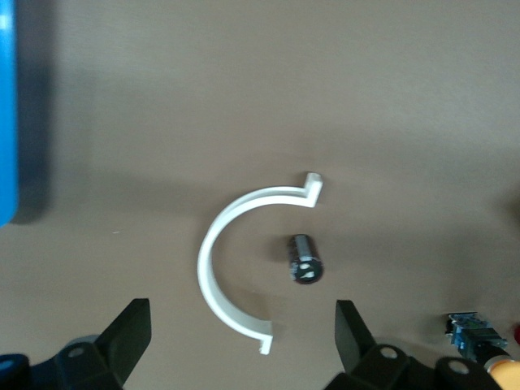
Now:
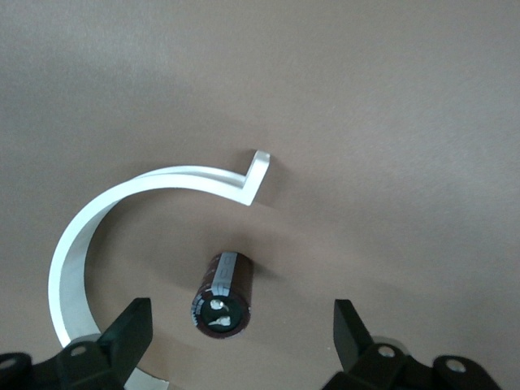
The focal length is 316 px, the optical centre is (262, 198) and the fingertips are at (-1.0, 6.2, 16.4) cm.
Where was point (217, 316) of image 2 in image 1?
[305, 272]
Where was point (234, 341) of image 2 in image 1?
[316, 285]
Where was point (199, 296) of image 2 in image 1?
[294, 263]
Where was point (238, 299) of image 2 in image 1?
[316, 261]
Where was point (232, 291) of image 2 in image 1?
[313, 257]
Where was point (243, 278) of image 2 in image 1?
[314, 248]
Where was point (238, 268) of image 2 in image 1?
[310, 244]
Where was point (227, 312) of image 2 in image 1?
[311, 269]
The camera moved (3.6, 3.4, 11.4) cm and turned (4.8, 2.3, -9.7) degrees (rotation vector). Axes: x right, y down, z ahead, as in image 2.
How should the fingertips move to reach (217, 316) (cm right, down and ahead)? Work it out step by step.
Match in image 1: (305, 272)
Lens distortion: small
With the camera's turn undone = (305, 272) rotated by (-4.8, -2.3, 9.7) degrees = (277, 305)
Parallax in x = 277 - 217 = 60 px
Pixels from centre = 277 - 262 = 15 px
Depth = (focal length × move right - pixels from centre × move ahead) / parallax = (316 × 3.6 - 15 × 11.4) / 60 = (1137.6 - 171) / 60 = 966.6 / 60 = 16.1 cm
Right of the camera = (x - centre x) × depth / focal length = (217 - 262) × 16.1 / 316 = -2.3 cm
Down from the camera = (y - centre y) × depth / focal length = (316 - 198) × 16.1 / 316 = 6.0 cm
From the fingertips = (right, down, depth) - fingertips = (-2.3, 6.0, 16.1) - (-1.0, 6.2, 16.4) = (-1.3, -0.2, -0.3) cm
Would the fingertips close on that exact spot? yes
